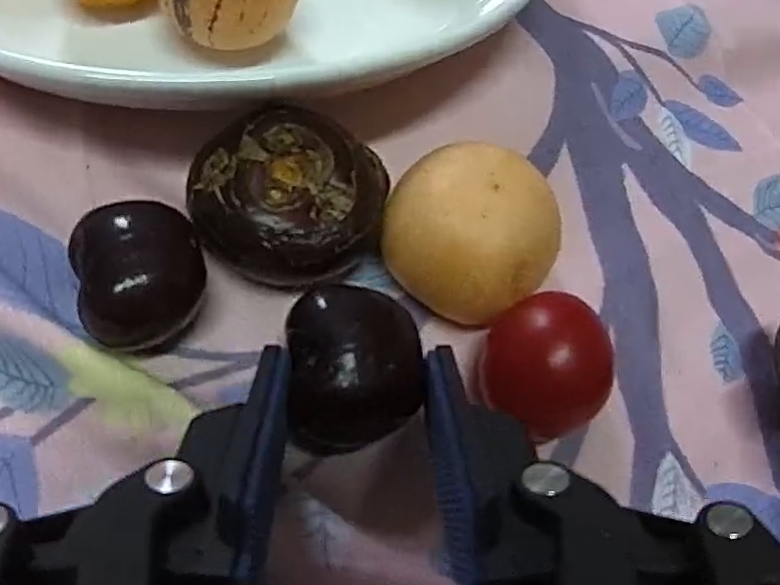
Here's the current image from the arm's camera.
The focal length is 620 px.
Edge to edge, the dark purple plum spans 2.6 centimetres.
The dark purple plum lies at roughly 11.1 centimetres from the camera.
